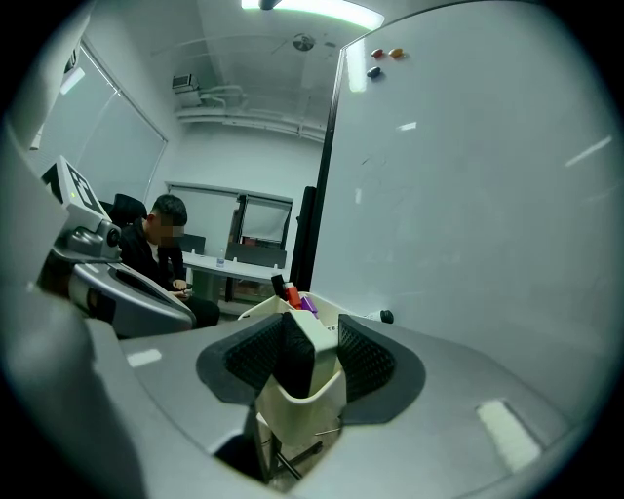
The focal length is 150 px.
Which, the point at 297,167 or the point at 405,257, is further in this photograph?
the point at 297,167

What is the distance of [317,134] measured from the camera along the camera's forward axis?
1822 millimetres

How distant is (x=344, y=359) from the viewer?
7.8cm

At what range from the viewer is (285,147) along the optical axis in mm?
1959

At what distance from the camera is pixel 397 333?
0.202ft

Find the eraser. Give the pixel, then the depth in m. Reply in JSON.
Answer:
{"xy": [303, 354], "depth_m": 0.079}

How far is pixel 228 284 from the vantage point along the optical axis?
205.9 cm

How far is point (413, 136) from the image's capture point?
12.2 centimetres

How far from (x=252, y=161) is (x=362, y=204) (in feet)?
7.565

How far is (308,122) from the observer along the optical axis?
5.557ft

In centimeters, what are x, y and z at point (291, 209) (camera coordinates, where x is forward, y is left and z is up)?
(206.7, 32.5, 53.9)

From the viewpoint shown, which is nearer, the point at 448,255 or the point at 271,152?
the point at 448,255

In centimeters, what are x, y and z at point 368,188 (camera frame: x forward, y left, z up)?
(16.3, -6.5, 6.9)

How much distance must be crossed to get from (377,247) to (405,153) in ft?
0.359

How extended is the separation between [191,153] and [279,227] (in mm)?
1900

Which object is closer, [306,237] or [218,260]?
[306,237]

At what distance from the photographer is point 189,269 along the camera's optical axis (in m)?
1.219
